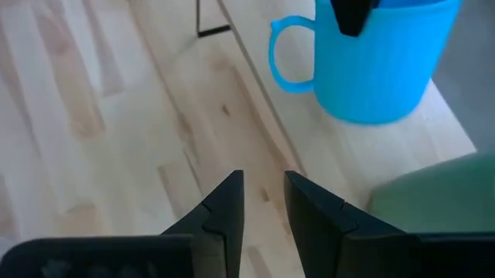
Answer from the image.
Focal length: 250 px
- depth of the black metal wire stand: 44.0 cm
